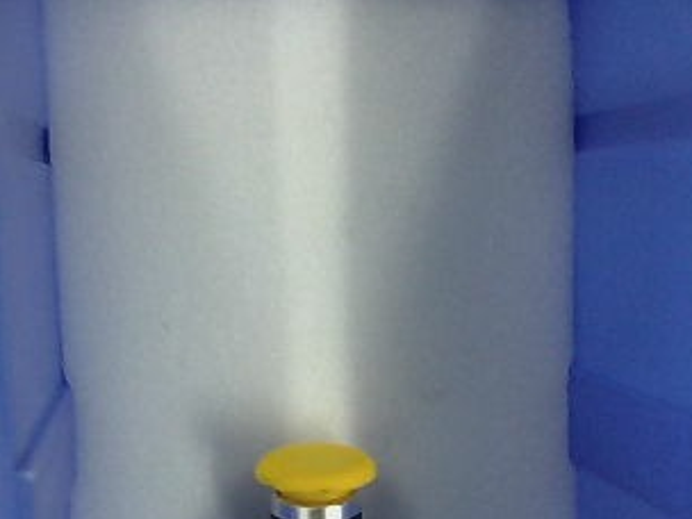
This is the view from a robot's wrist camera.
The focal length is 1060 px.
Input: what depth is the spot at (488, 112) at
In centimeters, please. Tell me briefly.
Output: Seen from the camera, the spot at (488, 112) lies at a depth of 36 cm.
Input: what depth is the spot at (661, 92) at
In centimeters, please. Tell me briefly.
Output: Seen from the camera, the spot at (661, 92) lies at a depth of 31 cm.
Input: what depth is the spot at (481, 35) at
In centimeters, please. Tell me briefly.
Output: Seen from the camera, the spot at (481, 35) lies at a depth of 36 cm.
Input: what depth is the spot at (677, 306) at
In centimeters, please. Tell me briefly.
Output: Seen from the camera, the spot at (677, 306) lies at a depth of 31 cm.
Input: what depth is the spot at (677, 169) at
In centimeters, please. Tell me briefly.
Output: Seen from the camera, the spot at (677, 169) lies at a depth of 30 cm.
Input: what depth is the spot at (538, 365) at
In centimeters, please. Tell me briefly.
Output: Seen from the camera, the spot at (538, 365) lies at a depth of 37 cm.
